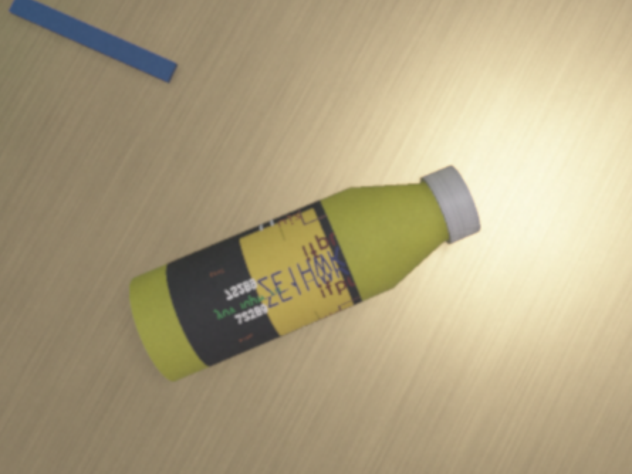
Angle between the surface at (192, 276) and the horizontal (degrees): 34
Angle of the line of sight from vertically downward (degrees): 4
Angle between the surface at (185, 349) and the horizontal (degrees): 34
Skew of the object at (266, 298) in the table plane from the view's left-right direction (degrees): 23
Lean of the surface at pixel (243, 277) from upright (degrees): 79
